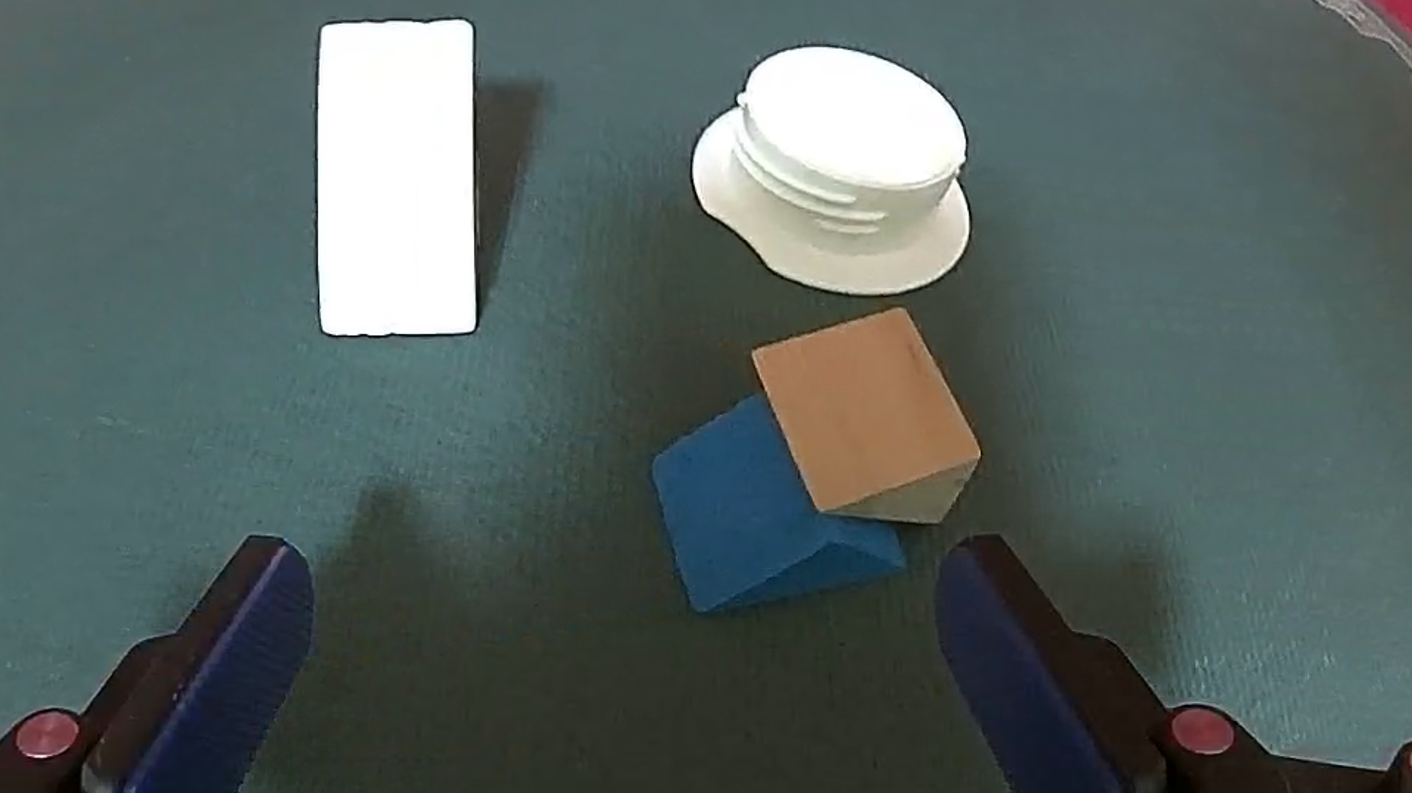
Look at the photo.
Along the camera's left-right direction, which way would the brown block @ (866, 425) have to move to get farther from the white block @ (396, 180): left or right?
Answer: right
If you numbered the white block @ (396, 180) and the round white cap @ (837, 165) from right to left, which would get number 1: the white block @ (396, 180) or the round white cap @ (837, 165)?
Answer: the round white cap
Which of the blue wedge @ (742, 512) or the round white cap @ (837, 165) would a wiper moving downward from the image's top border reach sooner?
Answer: the round white cap
